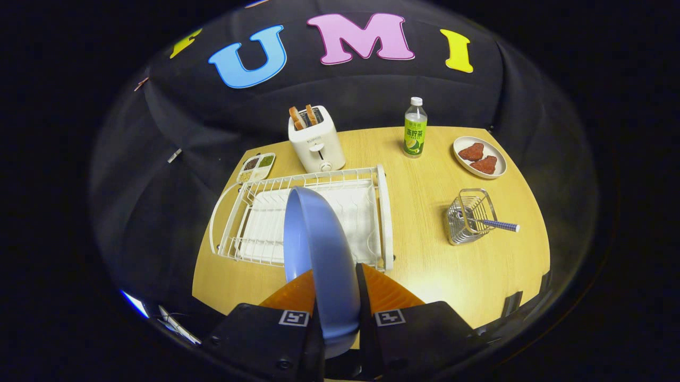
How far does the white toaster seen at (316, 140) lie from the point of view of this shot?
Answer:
About 39.3 cm.
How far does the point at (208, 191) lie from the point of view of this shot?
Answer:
About 73.0 cm.
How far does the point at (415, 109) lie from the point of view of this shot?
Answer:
About 36.0 cm.
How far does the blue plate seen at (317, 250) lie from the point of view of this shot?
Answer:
About 9.8 cm.
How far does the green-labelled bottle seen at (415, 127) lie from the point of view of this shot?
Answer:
About 39.1 cm.
